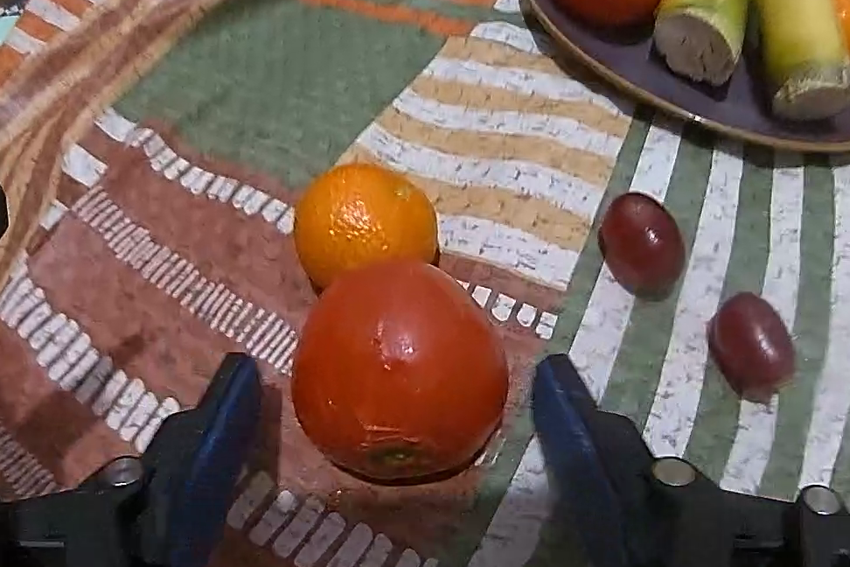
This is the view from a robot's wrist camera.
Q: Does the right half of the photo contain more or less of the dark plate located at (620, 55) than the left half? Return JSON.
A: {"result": "more"}
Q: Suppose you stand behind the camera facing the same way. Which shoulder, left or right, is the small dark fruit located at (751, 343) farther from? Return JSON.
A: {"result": "left"}
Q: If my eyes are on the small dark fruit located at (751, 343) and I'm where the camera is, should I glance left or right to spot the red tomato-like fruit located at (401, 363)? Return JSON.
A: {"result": "left"}
